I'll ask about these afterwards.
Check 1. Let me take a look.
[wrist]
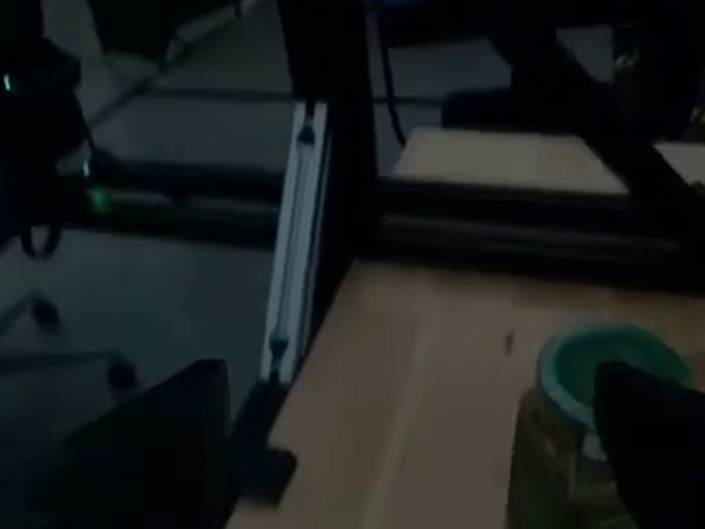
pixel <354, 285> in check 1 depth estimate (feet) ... 1.3
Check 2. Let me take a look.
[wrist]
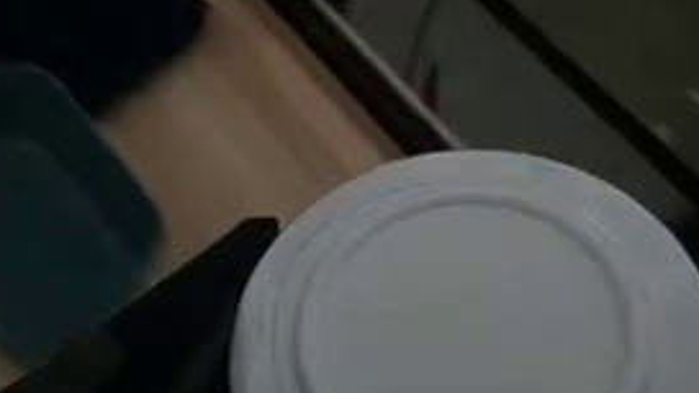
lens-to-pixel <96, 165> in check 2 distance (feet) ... 1.6
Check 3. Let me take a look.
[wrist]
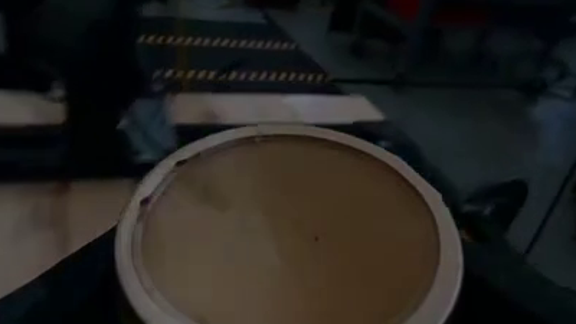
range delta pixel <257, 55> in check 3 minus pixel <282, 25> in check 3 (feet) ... -2.0
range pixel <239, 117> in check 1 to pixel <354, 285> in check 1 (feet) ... 7.6
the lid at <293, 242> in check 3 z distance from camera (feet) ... 0.3
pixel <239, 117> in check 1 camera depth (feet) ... 8.4
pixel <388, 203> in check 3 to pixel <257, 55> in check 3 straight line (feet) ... 9.7
